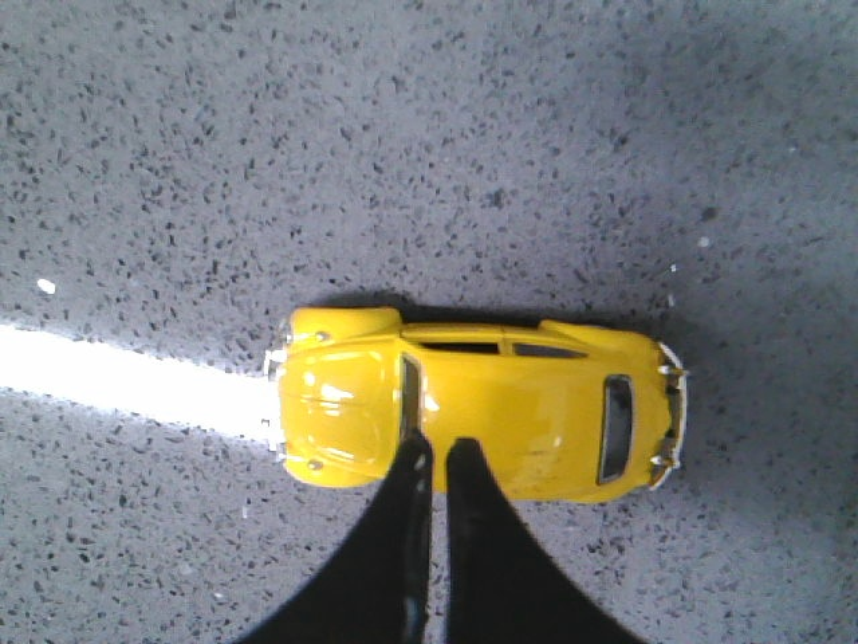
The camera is 0.189 m above the floor.
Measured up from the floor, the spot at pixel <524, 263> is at 0.000 m.
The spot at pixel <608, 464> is 0.031 m above the floor.
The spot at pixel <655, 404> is 0.023 m above the floor.
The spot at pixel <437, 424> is 0.035 m above the floor.
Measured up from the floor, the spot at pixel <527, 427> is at 0.037 m.
